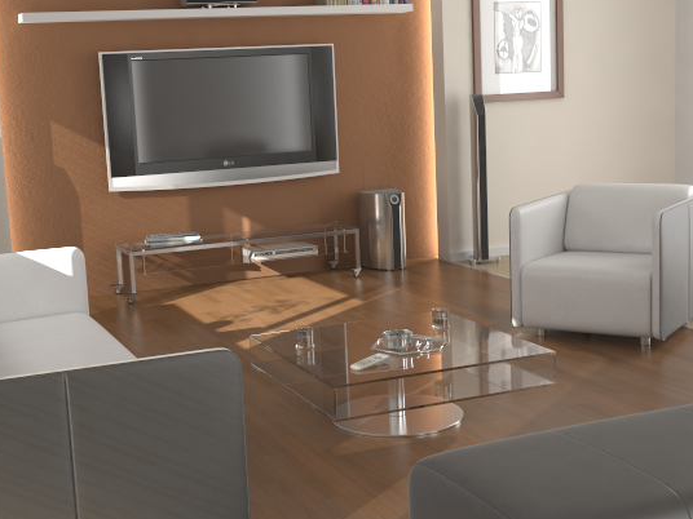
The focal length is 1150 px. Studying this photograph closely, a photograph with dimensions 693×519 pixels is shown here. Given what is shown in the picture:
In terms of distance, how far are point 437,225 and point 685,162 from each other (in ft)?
6.62

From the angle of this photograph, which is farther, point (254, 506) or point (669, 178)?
point (669, 178)

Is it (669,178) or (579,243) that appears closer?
(579,243)

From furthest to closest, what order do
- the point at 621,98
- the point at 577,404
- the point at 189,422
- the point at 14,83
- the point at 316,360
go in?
1. the point at 621,98
2. the point at 14,83
3. the point at 577,404
4. the point at 316,360
5. the point at 189,422

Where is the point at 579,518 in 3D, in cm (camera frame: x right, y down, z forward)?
(54, 60, 265)

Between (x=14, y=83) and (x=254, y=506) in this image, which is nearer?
(x=254, y=506)

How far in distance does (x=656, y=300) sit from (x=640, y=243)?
0.63m

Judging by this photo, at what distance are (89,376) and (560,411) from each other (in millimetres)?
2265

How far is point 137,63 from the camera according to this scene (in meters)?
7.25

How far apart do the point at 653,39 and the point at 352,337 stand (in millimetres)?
4962

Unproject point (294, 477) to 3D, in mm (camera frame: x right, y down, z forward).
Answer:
(-180, 747, 3930)

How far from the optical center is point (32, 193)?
7.18 meters

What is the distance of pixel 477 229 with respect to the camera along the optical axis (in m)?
7.98

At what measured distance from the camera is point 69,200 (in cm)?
728

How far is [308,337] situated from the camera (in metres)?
4.48

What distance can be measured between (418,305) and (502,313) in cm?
54

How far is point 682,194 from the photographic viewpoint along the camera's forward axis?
19.3 ft

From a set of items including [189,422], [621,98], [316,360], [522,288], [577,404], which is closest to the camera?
[189,422]

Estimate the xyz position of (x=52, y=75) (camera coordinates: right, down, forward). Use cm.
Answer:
(-184, -115, 714)

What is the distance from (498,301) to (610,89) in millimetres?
2579

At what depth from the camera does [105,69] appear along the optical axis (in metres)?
7.17

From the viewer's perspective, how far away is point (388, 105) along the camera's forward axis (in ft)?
26.5

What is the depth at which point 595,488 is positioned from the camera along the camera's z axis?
2778mm
